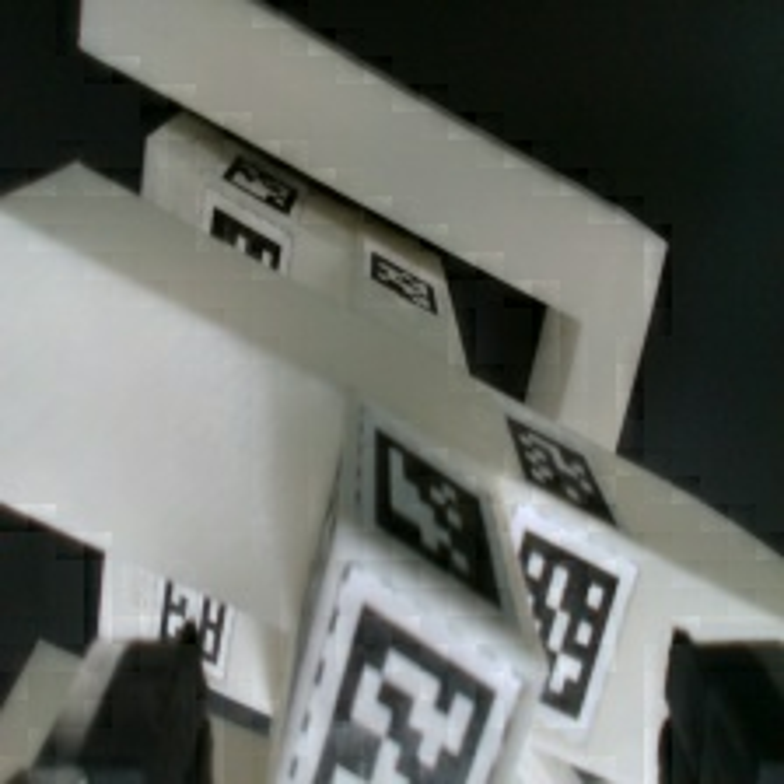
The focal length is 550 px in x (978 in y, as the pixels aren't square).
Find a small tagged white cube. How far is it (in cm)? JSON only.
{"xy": [421, 659], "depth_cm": 7.4}
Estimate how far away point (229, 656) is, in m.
0.193
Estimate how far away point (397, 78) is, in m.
0.182
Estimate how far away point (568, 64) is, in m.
0.181
